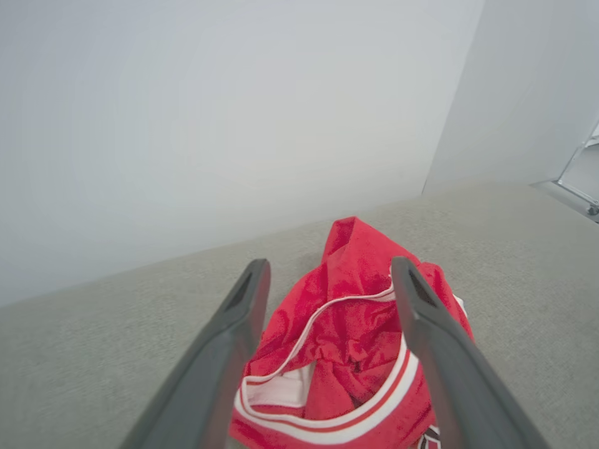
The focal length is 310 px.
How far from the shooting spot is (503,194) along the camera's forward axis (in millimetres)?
513

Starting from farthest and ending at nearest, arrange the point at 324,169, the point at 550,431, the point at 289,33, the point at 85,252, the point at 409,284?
1. the point at 324,169
2. the point at 85,252
3. the point at 289,33
4. the point at 550,431
5. the point at 409,284

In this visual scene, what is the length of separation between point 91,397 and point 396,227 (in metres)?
0.374

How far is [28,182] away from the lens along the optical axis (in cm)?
39.1

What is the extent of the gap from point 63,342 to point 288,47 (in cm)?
41.9

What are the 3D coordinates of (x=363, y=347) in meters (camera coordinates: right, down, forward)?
(0.053, 0.103, 0.254)

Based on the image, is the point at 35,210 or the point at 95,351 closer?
the point at 95,351

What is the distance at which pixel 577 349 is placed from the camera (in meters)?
0.284

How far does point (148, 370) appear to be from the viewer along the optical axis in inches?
10.98

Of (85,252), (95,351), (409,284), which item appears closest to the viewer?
(409,284)

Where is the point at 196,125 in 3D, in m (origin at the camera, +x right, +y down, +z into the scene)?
(-0.139, -0.135, 0.427)

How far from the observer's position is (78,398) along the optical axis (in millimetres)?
264

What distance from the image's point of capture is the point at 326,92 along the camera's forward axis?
474 millimetres

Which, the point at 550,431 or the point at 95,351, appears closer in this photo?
the point at 550,431

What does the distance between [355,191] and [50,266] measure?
52.0 cm

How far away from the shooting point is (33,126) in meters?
0.357

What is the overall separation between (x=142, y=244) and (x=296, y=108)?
1.049 feet

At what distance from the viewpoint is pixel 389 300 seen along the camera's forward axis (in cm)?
25.7

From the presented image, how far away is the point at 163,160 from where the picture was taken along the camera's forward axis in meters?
0.441

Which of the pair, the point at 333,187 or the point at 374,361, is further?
the point at 333,187

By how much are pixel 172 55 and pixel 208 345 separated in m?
0.393

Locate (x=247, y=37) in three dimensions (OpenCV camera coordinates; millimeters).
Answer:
(-65, -235, 384)

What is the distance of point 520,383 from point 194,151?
47.0cm
